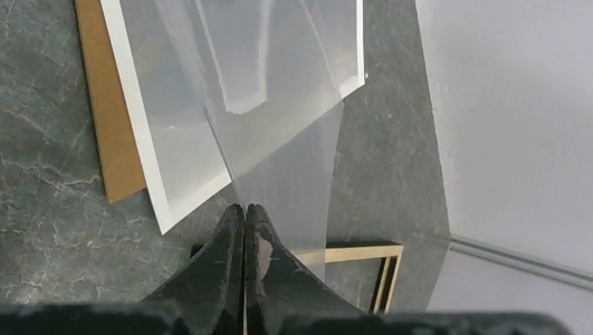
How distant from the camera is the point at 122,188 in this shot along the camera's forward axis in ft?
0.90

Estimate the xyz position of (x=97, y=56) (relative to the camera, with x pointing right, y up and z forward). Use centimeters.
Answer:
(-10.5, 5.8, 24.3)

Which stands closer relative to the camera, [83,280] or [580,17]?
[83,280]

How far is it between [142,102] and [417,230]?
2.138 ft

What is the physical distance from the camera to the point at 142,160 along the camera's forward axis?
28.3 cm

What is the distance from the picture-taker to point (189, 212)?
12.83 inches

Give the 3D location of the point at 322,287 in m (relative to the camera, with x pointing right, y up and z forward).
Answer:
(0.004, -0.021, 0.086)

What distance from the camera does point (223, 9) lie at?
1.067 ft

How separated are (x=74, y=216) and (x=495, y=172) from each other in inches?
30.38

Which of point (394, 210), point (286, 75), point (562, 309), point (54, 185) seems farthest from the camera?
point (562, 309)

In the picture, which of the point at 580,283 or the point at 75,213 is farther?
the point at 580,283

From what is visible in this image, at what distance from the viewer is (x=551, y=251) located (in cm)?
99.5

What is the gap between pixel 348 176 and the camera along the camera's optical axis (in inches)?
21.83

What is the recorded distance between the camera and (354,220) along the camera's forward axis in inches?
23.34

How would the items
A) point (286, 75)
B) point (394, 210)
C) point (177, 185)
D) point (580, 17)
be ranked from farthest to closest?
1. point (394, 210)
2. point (580, 17)
3. point (286, 75)
4. point (177, 185)

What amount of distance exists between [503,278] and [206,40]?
92.8 centimetres

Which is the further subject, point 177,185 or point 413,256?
point 413,256

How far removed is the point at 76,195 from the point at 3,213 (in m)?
0.04

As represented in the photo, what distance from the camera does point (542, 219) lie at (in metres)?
0.92

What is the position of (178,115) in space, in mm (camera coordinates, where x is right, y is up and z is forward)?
(-76, 33, 300)

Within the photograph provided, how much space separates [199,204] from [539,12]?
487 mm

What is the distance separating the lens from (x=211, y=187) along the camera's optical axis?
34.3cm

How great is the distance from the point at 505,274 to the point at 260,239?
105.6cm
